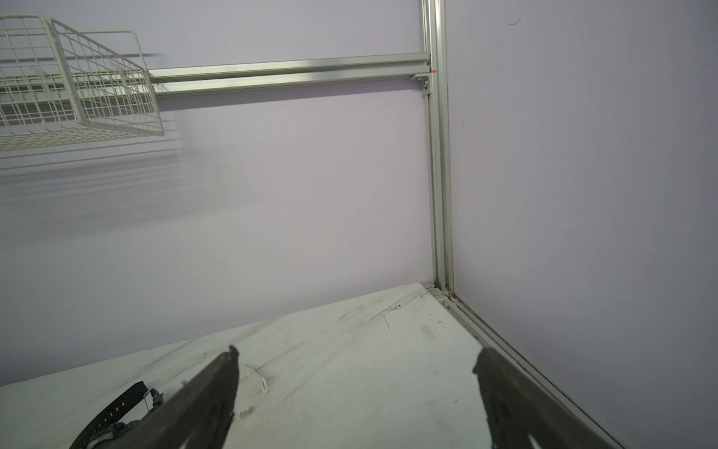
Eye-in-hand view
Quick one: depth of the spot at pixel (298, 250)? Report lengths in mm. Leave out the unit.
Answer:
479
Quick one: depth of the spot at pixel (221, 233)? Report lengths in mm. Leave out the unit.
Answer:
442
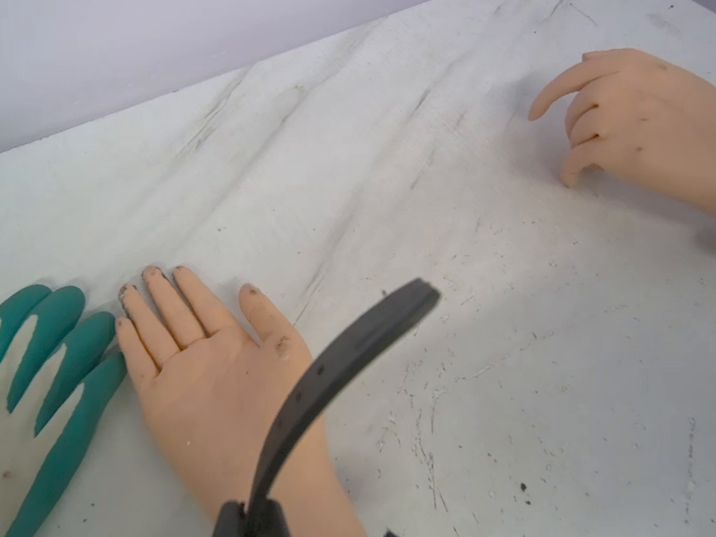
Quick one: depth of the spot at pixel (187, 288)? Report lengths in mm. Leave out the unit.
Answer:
249
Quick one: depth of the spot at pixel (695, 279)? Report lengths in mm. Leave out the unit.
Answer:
338
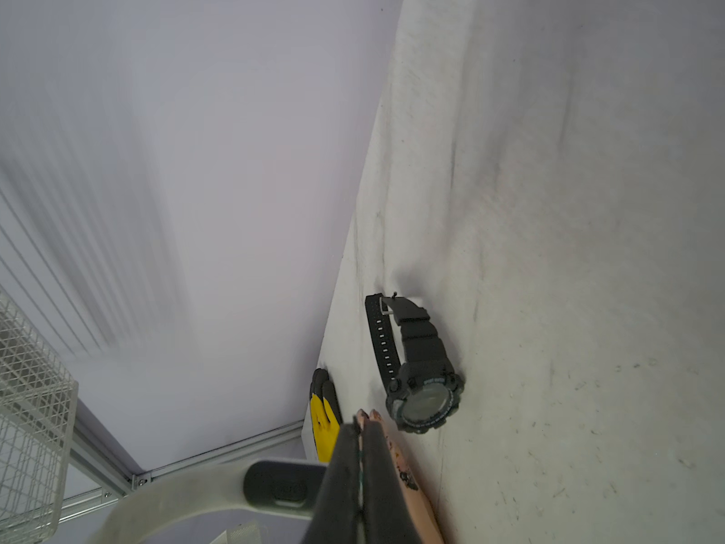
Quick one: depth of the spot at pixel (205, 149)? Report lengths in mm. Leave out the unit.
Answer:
272
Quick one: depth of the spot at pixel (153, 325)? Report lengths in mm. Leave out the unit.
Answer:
397
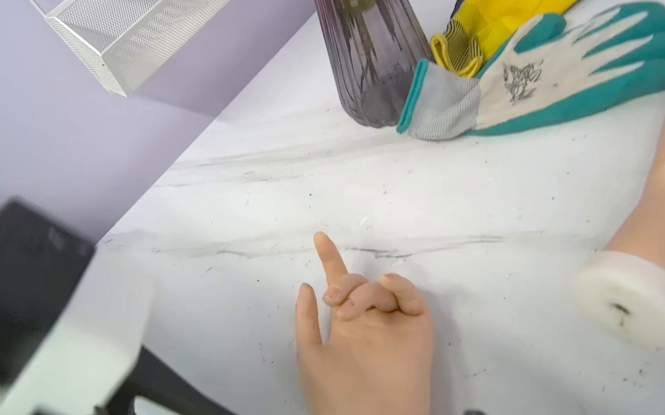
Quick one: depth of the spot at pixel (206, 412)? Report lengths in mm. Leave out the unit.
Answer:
177
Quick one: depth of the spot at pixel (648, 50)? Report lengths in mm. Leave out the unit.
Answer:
338
